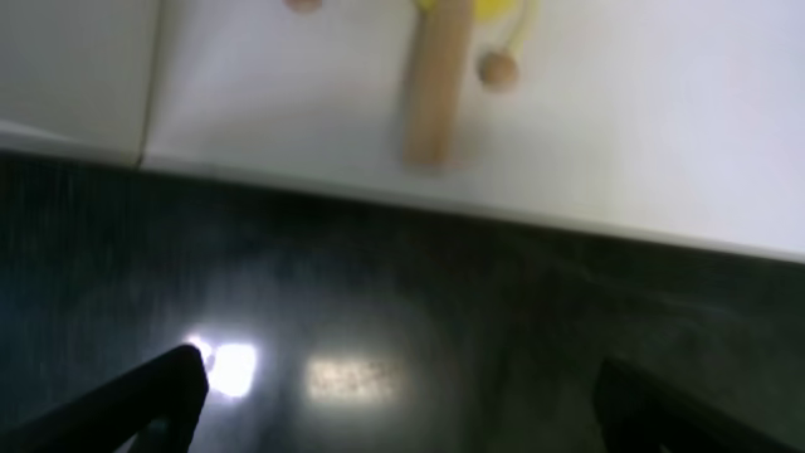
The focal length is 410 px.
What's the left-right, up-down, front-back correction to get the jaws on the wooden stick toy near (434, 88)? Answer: 1.0 centimetres to the right, 5.1 centimetres up and 6.6 centimetres forward
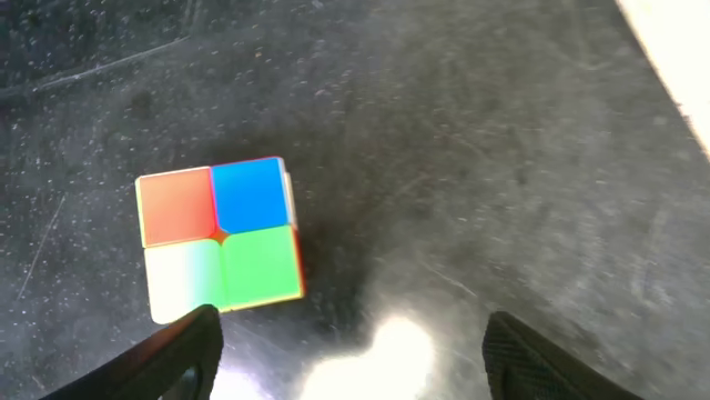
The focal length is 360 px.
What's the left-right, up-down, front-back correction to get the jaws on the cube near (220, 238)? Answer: 4.7 centimetres to the left, 0.4 centimetres up and 3.1 centimetres forward
